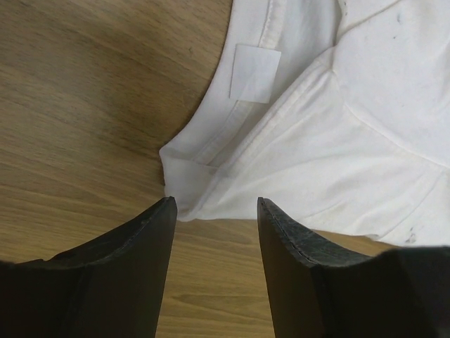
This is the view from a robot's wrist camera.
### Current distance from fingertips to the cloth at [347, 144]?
10.8 centimeters

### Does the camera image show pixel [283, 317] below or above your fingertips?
below

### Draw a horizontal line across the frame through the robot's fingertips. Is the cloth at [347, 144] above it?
yes

